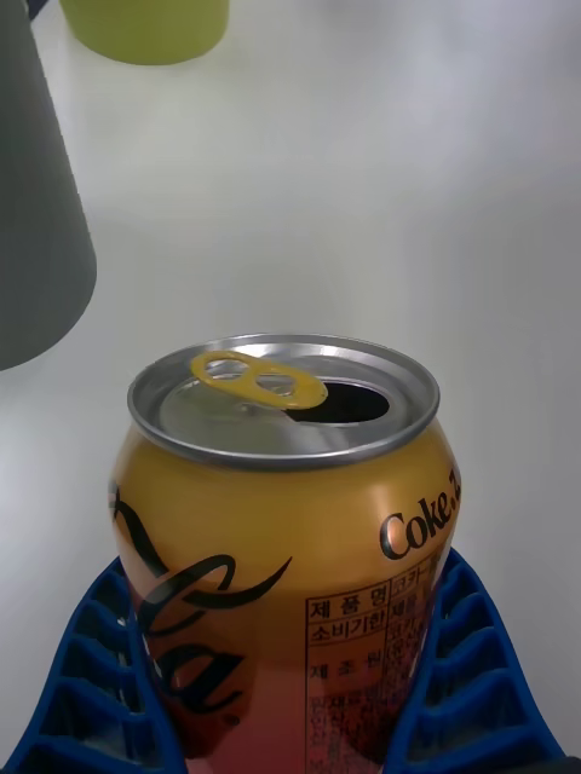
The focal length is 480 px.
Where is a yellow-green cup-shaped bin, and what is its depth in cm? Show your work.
Location: (124, 30)
Edges: (74, 32), (224, 32)
Size in pixels = 224 - 74 = 150 px
True size ≈ 14.1 cm
Depth = focal length * true size / size in pixels = 480 * 14.1 / 150 = 45.1 cm
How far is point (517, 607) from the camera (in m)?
0.294
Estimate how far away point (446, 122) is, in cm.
45.8
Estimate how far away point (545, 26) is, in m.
0.536
